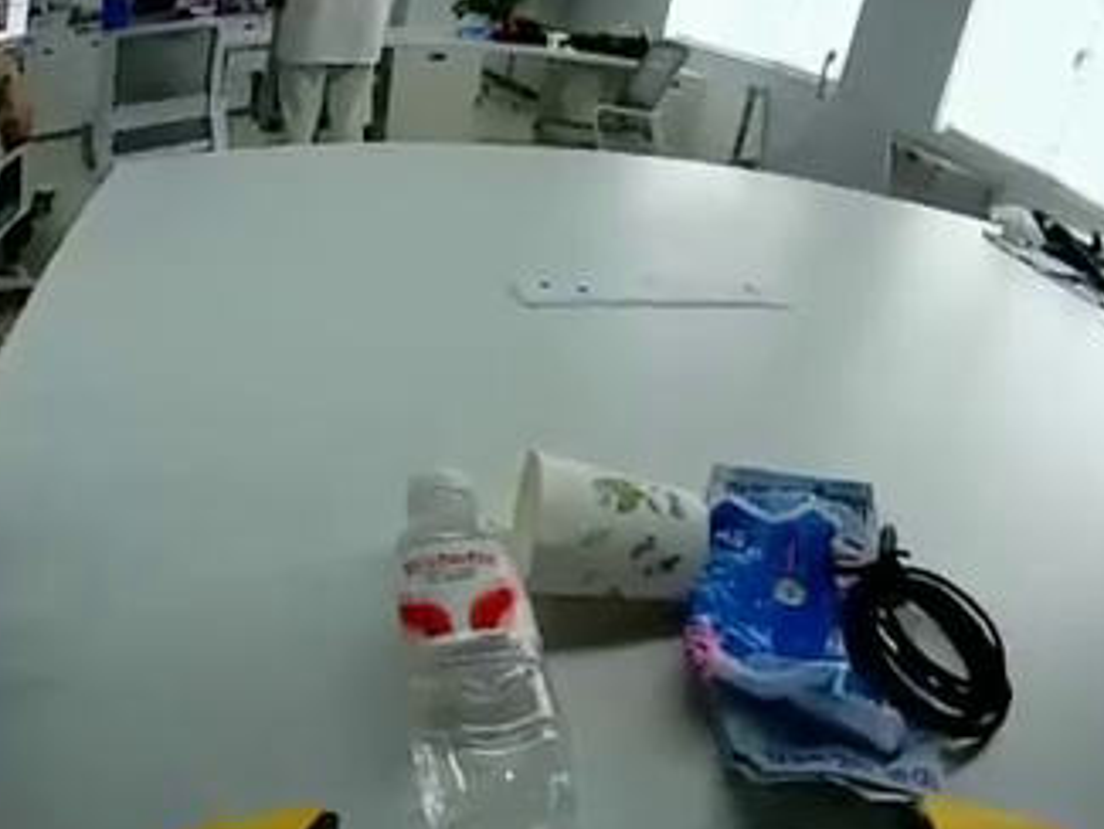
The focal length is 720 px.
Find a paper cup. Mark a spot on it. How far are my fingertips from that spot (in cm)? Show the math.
Where the fingertips would meet: pixel (605, 781), depth ≈ 12.4 cm
Paper cup: pixel (602, 535), depth ≈ 30.0 cm
Forward = object depth - fingertip depth = 30.0 - 12.4 = 17.6 cm
Right of the fingertips ≈ -0.5 cm
Down from the fingertips ≈ -3.8 cm
Straight-line distance = sqrt(forward^2 + right^2 + down^2) = sqrt(17.6^2 + (-0.5)^2 + (-3.8)^2) = 18.0 cm
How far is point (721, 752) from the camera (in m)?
0.29
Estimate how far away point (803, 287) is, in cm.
76.9
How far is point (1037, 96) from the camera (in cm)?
215.3
